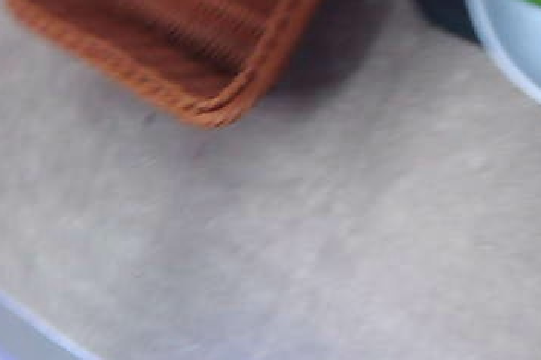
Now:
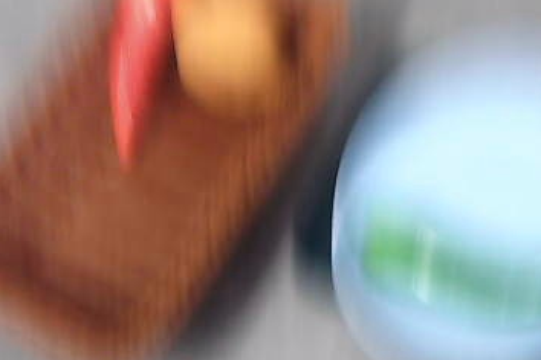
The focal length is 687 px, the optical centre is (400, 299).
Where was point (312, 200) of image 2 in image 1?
out of view
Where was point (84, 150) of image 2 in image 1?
out of view
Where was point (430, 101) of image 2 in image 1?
out of view
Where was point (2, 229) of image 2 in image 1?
out of view
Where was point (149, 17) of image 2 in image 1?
out of view
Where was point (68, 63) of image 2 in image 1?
out of view
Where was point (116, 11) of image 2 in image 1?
out of view
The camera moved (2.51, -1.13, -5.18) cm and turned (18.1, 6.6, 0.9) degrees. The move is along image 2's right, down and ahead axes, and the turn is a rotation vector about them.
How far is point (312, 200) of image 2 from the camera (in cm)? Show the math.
In image 1: out of view, so can't triangulate
Estimated depth ~ 48.5 cm
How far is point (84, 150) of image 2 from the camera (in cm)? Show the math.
In image 1: out of view, so can't triangulate
Estimated depth ~ 50.4 cm
